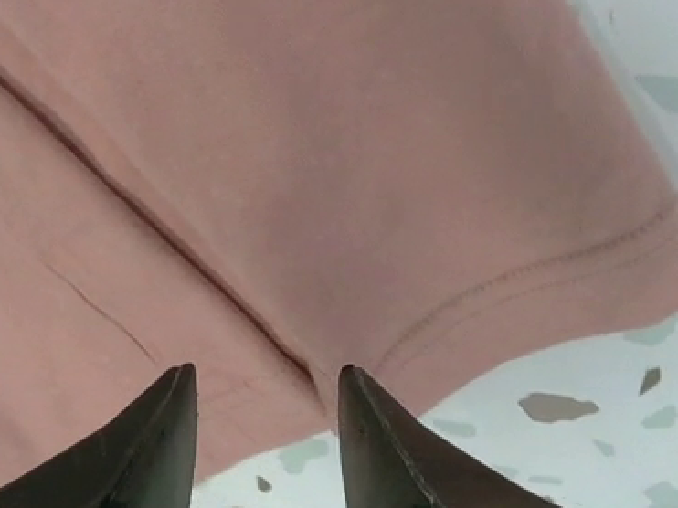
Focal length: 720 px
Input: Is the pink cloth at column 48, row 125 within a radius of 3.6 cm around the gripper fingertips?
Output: Nope
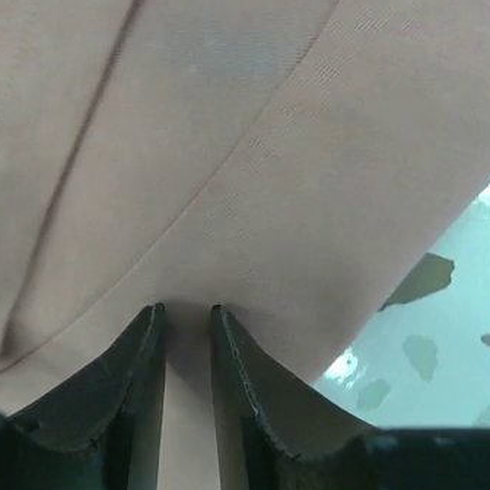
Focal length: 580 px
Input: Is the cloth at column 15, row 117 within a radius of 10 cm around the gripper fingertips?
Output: Yep
